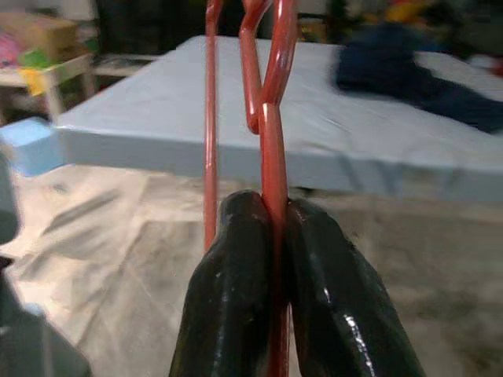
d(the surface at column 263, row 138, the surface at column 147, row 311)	101.4cm
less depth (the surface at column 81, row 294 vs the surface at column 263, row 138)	the surface at column 263, row 138
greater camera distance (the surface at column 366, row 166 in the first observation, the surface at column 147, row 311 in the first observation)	the surface at column 147, row 311 in the first observation
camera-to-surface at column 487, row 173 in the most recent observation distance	32.4cm
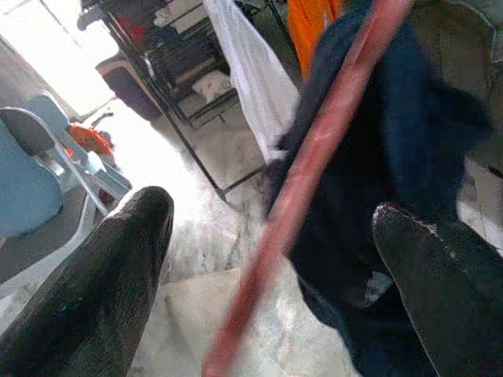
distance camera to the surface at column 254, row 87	75.9cm
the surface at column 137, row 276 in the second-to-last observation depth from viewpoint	108.2cm
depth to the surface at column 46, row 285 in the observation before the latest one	103.8cm
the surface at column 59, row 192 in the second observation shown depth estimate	107.7cm
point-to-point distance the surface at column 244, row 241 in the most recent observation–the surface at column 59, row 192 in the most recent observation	65.4cm
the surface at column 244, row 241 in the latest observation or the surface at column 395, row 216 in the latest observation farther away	the surface at column 244, row 241 in the latest observation
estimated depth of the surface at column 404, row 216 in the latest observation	8.4cm
